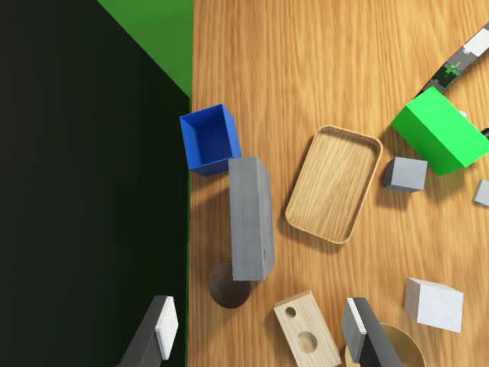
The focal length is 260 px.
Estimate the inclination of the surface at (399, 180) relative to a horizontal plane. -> 0°.
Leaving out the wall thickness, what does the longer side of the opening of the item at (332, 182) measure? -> 21.0 cm.
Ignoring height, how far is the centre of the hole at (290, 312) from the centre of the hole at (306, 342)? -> 5.6 cm.
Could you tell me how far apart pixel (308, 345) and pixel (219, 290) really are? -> 19.5 cm.
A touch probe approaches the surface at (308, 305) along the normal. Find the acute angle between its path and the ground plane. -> 90°.
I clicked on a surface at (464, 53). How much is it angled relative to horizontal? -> 0°.
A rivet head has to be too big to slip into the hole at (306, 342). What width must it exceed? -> 3.7 cm.
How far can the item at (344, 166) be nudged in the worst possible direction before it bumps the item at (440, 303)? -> 12.0 cm.
